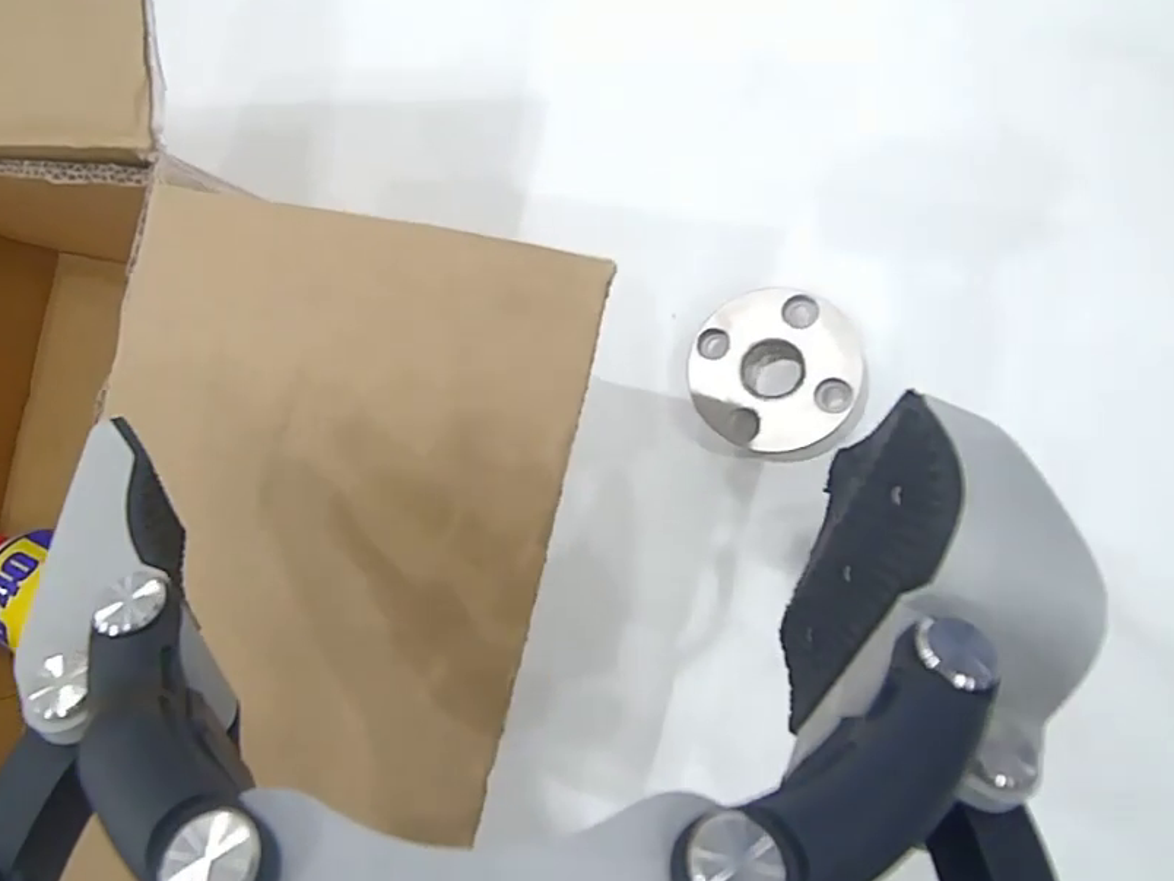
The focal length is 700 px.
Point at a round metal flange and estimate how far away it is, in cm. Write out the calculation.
Location: (773, 367)
Edges: (687, 372), (866, 372)
Span in the image = 866 - 687 = 179 px
Physical span ≈ 5.9 cm
Distance = focal length · physical span / span in the image = 700 · 5.9 / 179 = 23.1 cm
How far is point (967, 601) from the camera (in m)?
0.076
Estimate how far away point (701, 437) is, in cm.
26.5
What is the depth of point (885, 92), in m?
0.244
